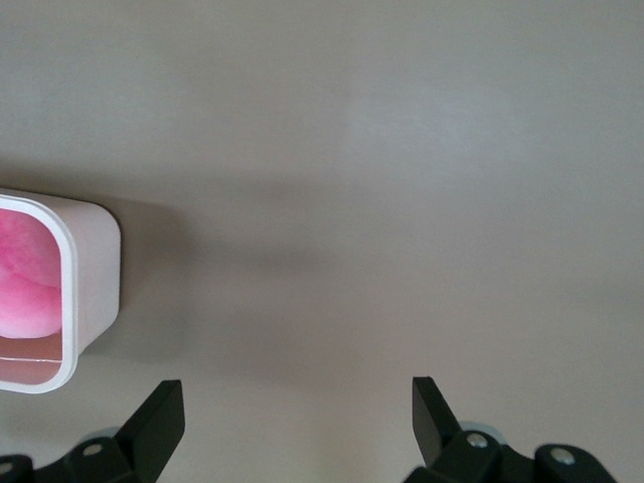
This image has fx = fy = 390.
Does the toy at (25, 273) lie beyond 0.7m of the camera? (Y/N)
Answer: N
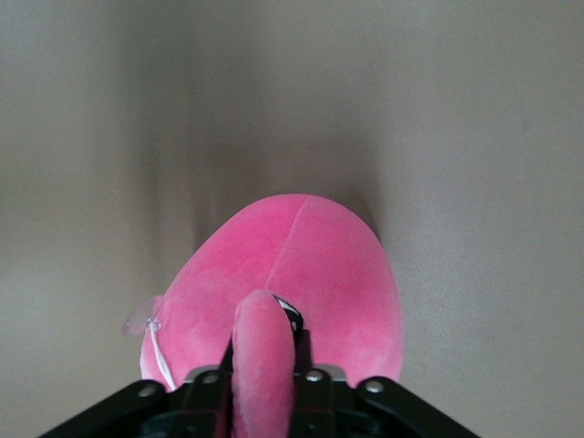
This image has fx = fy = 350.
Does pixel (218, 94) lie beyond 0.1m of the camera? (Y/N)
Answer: Y
